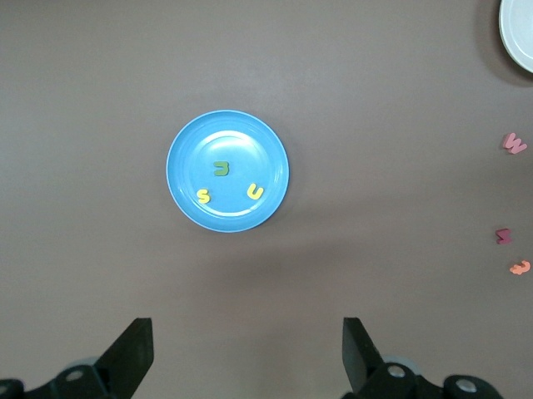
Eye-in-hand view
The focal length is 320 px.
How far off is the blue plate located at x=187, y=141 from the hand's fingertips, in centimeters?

Around 41.5cm

